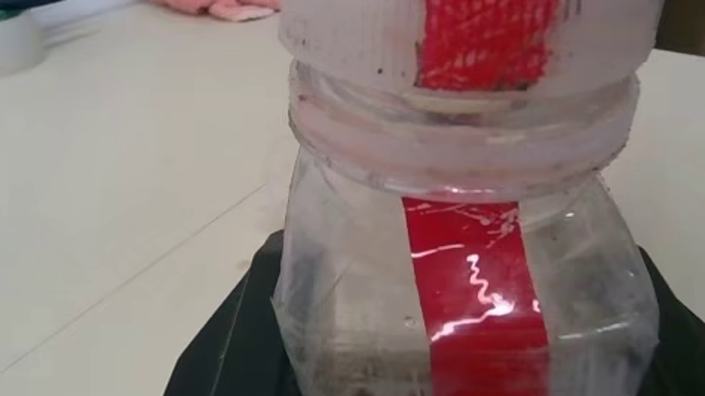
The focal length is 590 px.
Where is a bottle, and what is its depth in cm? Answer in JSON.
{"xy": [465, 306], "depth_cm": 5.8}
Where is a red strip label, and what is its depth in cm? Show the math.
Pixel: (484, 328)
Edge pixels: (433, 371), (546, 358)
Size in the image = √((546 − 433)² + (371 − 358)²) = 114 px
True size ≈ 1.1 cm
Distance from the camera = focal length × true size ÷ size in the image = 590 × 1.1 ÷ 114 = 5.7 cm
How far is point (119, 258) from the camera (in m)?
0.300
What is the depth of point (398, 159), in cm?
6.0
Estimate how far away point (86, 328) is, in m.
0.257
